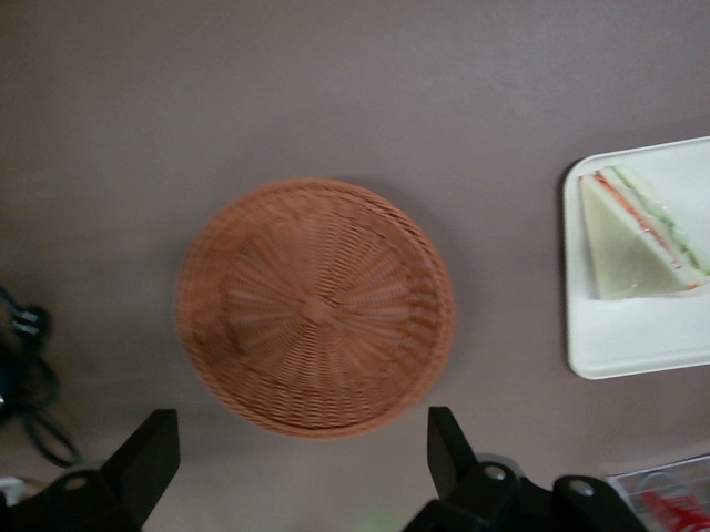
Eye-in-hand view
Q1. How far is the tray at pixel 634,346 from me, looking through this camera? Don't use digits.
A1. fifty-one centimetres

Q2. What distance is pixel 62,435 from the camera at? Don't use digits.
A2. fifty-seven centimetres

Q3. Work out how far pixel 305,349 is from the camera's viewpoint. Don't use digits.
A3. fifty-one centimetres

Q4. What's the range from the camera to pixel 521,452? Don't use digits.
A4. fifty-six centimetres

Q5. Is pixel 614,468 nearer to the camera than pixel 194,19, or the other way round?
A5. pixel 194,19

